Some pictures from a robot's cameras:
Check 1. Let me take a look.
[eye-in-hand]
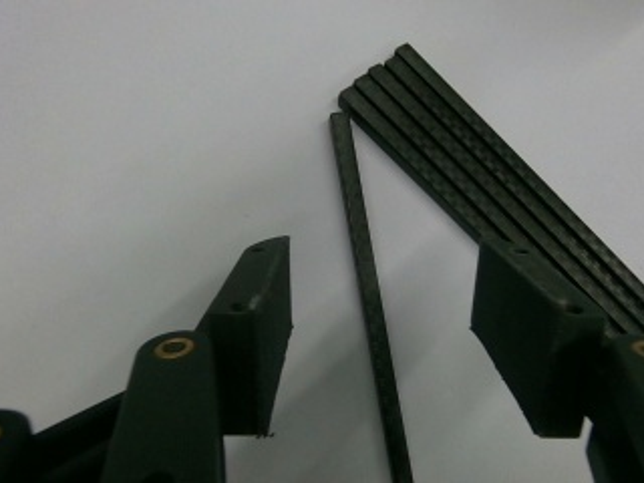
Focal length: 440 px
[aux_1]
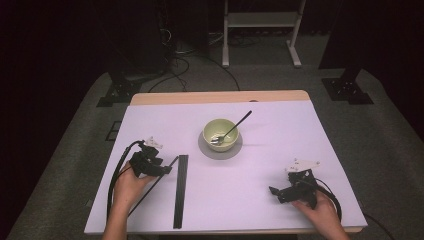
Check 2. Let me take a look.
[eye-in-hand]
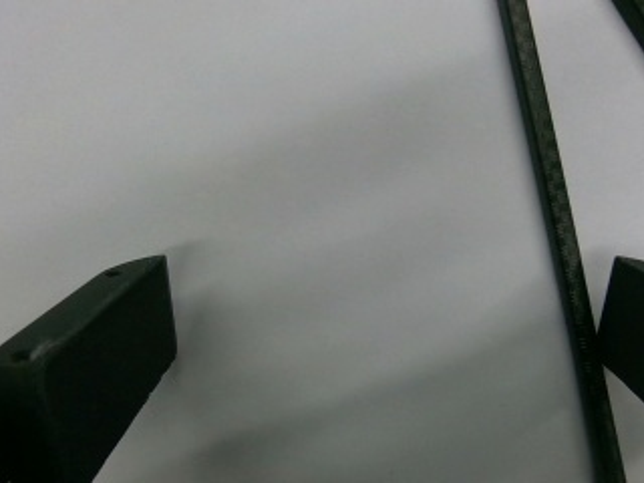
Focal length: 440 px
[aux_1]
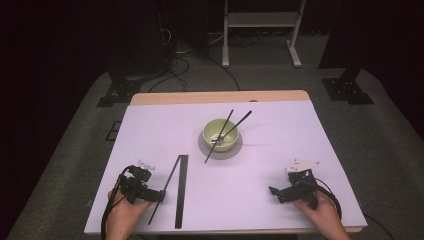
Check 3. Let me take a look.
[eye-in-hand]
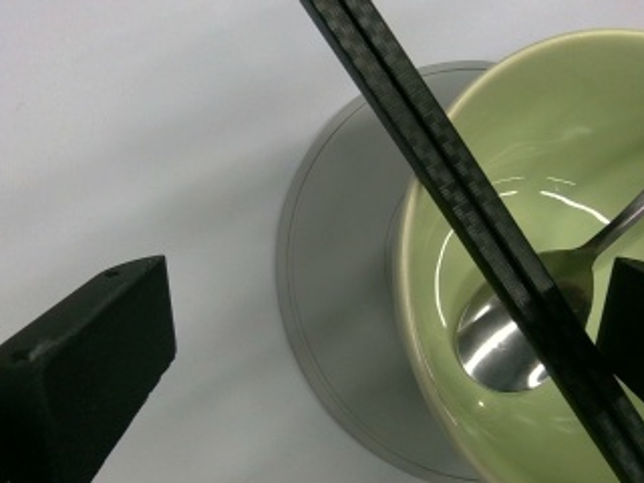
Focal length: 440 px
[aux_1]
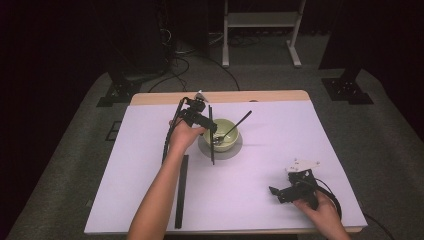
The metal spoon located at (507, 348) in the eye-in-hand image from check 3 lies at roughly 12.6 cm from the camera.
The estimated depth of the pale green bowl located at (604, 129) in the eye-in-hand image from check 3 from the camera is 13.1 cm.
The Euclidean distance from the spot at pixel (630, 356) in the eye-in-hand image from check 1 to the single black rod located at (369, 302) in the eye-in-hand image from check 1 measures 7.4 cm.
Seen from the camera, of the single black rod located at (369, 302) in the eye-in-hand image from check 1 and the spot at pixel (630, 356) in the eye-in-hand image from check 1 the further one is the single black rod located at (369, 302) in the eye-in-hand image from check 1.
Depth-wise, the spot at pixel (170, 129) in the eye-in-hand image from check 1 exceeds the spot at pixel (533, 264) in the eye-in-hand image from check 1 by 6.0 cm.
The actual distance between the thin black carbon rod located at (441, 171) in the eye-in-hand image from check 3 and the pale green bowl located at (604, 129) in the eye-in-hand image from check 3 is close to 7.8 cm.
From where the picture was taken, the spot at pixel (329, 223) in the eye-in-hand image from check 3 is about 15.8 cm away.
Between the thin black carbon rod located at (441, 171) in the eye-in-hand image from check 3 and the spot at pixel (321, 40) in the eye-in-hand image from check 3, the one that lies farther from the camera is the spot at pixel (321, 40) in the eye-in-hand image from check 3.
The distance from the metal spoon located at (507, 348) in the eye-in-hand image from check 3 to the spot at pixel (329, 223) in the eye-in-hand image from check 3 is 7.2 cm.
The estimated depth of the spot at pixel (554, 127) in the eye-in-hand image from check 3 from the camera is 13.2 cm.
